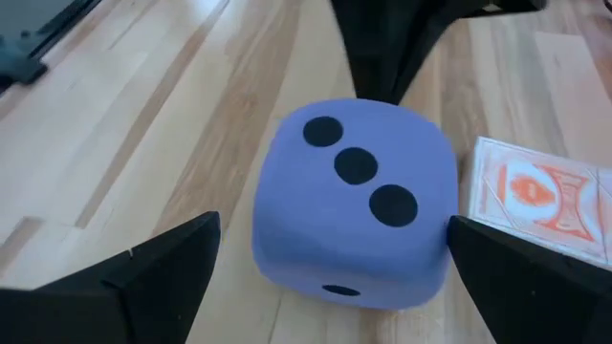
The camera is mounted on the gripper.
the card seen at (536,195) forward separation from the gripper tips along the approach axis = 7 cm
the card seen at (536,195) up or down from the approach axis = down
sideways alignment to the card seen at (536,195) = right: 12 cm
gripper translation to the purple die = right: 1 cm; up: 1 cm; forward: 1 cm
